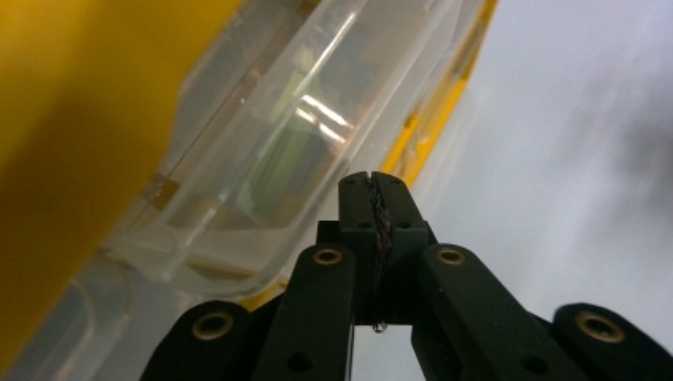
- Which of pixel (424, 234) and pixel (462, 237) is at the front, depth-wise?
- The closer one is pixel (424, 234).
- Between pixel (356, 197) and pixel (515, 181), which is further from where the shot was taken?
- I'd go with pixel (515, 181).
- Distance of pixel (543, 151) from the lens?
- That's 33.9 centimetres.
